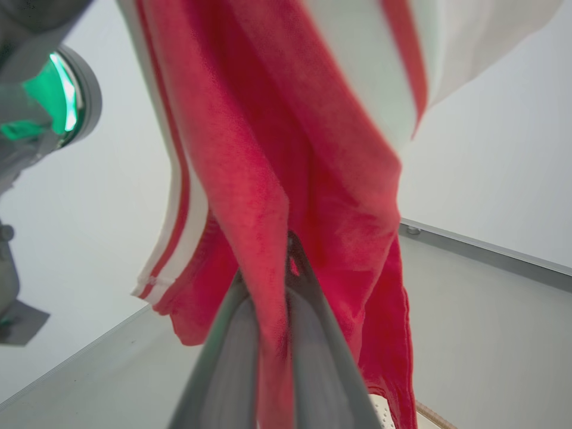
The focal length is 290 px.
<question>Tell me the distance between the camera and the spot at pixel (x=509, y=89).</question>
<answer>56.4 centimetres</answer>
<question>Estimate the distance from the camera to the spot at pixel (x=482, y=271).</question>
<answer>77.0 centimetres</answer>
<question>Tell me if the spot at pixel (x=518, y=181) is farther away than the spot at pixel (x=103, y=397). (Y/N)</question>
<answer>Y</answer>
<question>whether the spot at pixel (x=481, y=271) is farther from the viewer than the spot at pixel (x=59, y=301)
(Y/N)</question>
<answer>Y</answer>
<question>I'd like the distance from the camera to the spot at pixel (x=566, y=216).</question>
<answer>59.8 centimetres</answer>
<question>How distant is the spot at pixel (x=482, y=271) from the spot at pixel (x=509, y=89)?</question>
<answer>43.9 centimetres</answer>
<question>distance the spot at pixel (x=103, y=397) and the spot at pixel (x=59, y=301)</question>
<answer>19.8 centimetres</answer>
